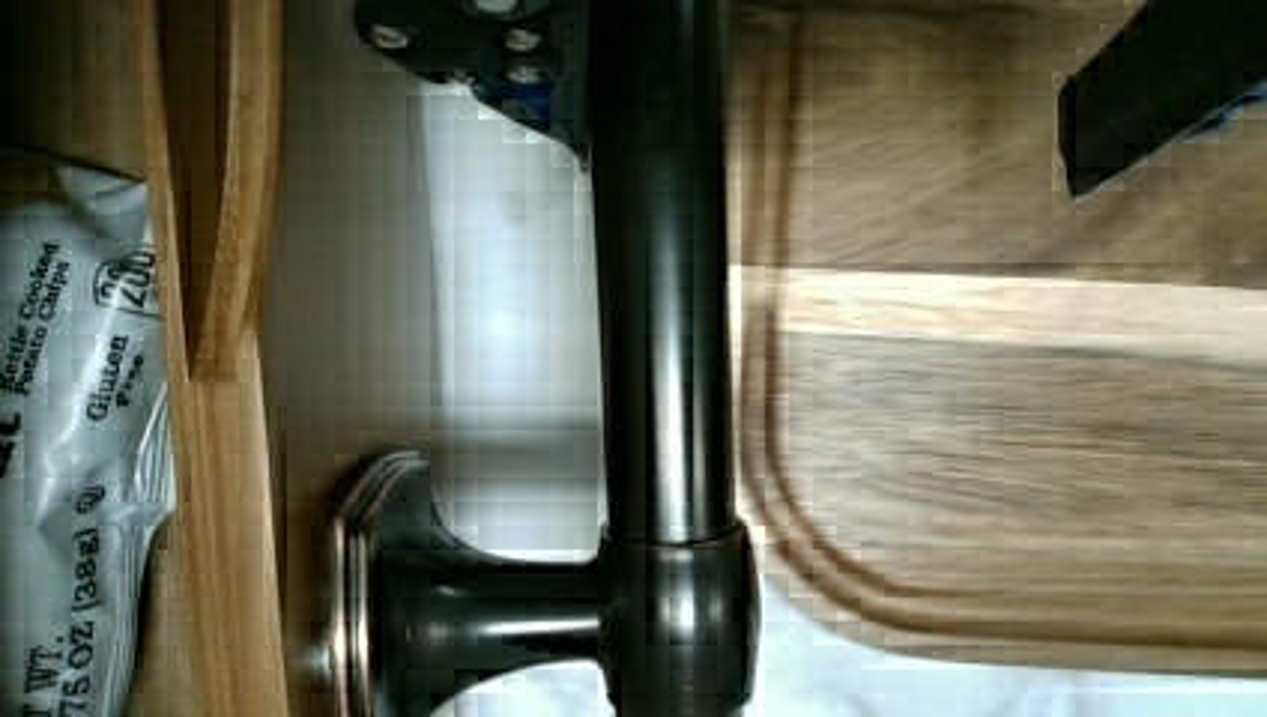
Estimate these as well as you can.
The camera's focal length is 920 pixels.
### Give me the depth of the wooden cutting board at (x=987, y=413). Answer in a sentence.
It's 8.3 in away.

